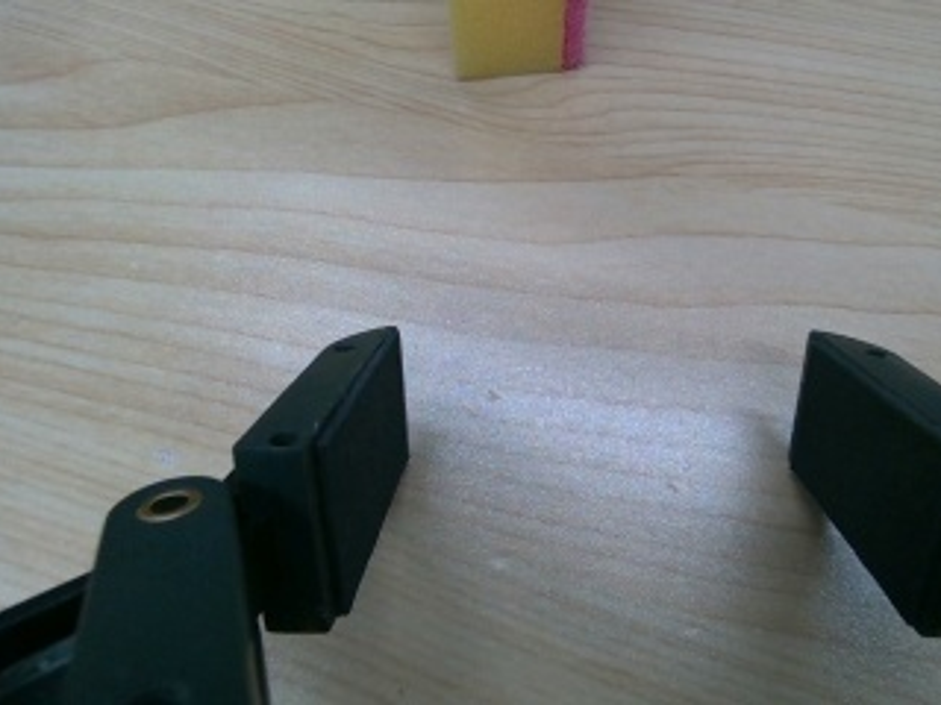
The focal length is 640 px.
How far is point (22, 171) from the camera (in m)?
0.137
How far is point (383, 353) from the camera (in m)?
0.086
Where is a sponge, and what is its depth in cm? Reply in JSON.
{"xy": [516, 36], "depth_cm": 14.1}
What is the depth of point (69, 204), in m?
0.133
